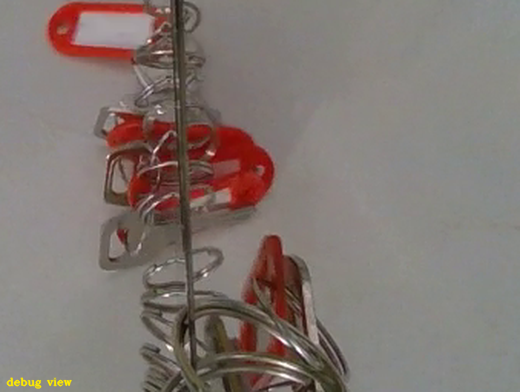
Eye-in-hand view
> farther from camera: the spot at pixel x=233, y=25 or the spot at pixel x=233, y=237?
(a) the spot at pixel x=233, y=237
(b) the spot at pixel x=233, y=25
b
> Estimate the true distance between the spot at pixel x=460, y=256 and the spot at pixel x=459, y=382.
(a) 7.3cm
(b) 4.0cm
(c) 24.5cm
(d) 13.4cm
b
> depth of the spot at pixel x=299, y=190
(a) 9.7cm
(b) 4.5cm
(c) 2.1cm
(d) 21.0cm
d
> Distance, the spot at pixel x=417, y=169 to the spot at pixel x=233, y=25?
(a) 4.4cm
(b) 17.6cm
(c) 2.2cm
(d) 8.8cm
d
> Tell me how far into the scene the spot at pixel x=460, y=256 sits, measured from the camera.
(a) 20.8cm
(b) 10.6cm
a
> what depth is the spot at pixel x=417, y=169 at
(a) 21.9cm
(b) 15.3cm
a
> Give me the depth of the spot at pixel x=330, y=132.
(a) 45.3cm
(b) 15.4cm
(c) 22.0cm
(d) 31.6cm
c
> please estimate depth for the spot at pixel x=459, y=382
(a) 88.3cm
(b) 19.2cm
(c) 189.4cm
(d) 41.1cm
b
